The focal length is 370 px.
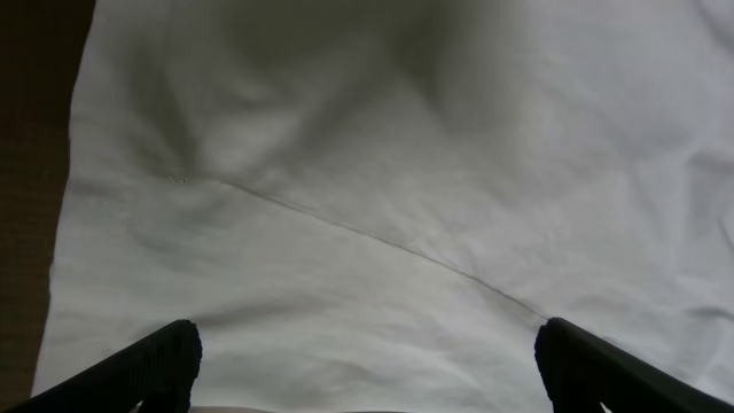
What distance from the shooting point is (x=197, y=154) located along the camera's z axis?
5.22 inches

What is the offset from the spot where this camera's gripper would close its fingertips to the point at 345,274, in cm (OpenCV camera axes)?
(-0.9, -0.5, 6.7)

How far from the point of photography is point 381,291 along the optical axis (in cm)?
16.9

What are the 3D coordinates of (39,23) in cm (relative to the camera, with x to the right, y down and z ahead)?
(-9.9, -5.5, 11.1)

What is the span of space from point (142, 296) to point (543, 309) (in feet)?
0.624

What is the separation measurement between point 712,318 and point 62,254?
365 mm

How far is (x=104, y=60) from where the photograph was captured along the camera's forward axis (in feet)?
0.386

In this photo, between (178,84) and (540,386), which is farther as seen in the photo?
(540,386)

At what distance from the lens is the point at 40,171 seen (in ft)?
0.396

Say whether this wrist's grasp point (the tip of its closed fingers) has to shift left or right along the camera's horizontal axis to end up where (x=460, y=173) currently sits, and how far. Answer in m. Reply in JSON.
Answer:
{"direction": "right", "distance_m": 0.041}

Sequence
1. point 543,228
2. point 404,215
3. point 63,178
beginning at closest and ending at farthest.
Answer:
point 63,178 → point 404,215 → point 543,228

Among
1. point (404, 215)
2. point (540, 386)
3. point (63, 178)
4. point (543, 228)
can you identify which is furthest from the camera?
point (540, 386)

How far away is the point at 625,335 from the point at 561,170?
119mm

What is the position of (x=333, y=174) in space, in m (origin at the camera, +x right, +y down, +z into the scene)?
(-0.015, -0.013, 0.149)

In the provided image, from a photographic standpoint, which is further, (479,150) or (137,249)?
(479,150)

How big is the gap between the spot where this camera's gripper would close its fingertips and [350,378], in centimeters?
9.5

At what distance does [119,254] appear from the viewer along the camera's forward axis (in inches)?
5.28

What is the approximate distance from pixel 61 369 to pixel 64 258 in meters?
0.045

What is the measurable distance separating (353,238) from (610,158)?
0.450 feet

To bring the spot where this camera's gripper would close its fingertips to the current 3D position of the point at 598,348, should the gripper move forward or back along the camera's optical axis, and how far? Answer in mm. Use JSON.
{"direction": "back", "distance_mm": 20}

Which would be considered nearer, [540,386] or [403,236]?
[403,236]

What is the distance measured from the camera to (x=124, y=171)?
0.127 metres

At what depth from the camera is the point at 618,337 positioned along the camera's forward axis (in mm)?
219

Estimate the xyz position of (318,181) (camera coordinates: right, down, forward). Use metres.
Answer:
(-0.020, -0.010, 0.148)

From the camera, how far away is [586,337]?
0.262 ft

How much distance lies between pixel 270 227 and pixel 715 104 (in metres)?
0.238

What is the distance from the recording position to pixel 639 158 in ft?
0.632
